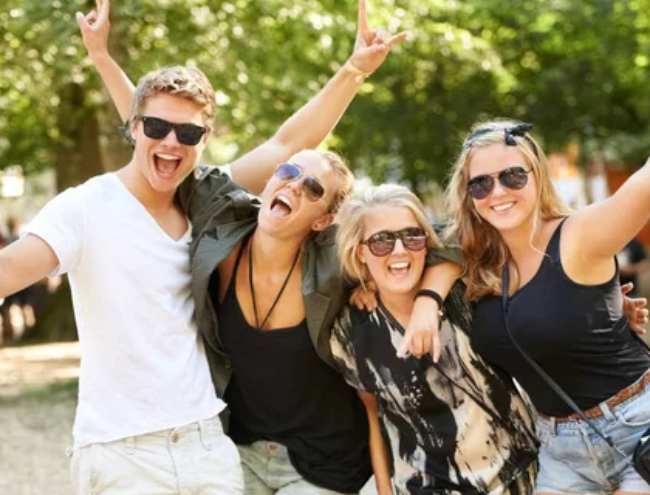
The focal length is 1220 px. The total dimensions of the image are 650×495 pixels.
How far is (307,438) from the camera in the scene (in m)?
3.87

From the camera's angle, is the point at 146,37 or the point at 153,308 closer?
the point at 153,308

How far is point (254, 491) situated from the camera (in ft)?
12.9

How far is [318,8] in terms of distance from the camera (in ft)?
42.0

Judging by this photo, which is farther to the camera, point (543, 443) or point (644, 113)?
point (644, 113)

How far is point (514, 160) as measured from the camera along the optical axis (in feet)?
12.4

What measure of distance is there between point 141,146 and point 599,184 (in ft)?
128

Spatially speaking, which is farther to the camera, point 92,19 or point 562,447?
point 92,19

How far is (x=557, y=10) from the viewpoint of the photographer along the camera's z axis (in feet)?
59.0

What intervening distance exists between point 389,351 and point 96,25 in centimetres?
151

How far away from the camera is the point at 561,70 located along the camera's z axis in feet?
66.2

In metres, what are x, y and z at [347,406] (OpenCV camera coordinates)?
(0.07, 0.52, 3.94)

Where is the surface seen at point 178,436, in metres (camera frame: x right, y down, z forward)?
(-0.43, 0.55, 3.55)

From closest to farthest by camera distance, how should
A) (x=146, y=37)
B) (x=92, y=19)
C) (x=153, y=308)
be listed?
1. (x=153, y=308)
2. (x=92, y=19)
3. (x=146, y=37)

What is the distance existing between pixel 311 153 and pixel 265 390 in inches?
30.1

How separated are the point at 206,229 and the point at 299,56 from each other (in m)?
10.1

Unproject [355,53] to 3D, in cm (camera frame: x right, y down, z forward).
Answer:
(11, -68, 431)

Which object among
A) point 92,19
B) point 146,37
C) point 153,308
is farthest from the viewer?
point 146,37

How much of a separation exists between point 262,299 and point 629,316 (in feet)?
3.90

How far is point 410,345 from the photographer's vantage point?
354 centimetres

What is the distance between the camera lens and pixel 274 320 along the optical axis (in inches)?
151

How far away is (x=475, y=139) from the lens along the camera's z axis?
387cm

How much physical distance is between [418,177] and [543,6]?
573 cm
